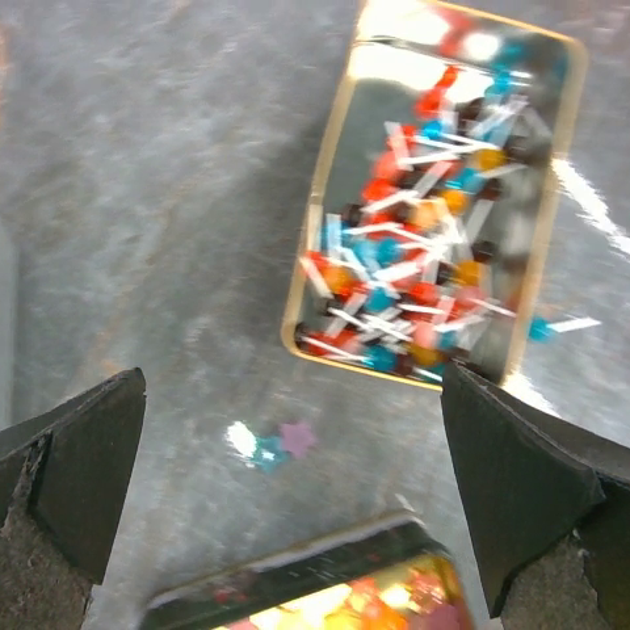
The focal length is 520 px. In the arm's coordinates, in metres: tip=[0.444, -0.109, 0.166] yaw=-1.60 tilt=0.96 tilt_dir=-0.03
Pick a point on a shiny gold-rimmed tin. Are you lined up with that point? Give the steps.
Shiny gold-rimmed tin: pixel (397, 59)
Where the gripper would land if lowered vertically: (294, 370)
Gap right in the picture ≈ 0.061 m
Gap up in the picture ≈ 0.183 m
Picture right, in the arm's axes = (cos(yaw), sin(yaw)) = (cos(-1.60), sin(-1.60)) = (-0.029, -1.000)
Picture up, in the arm's axes = (-sin(yaw), cos(yaw)) = (1.000, -0.029)
Move = gap right · picture right + gap up · picture up = 0.061 · (-0.029, -1.000) + 0.183 · (1.000, -0.029) = (0.181, -0.066) m
Target = tip + move = (0.444, -0.109) + (0.181, -0.066) = (0.625, -0.175) m
Length of the move = √(0.181² + (-0.066)²) = 0.193 m
Lined up (within 0.02 m)? 0.193 ≥ 0.02, so no
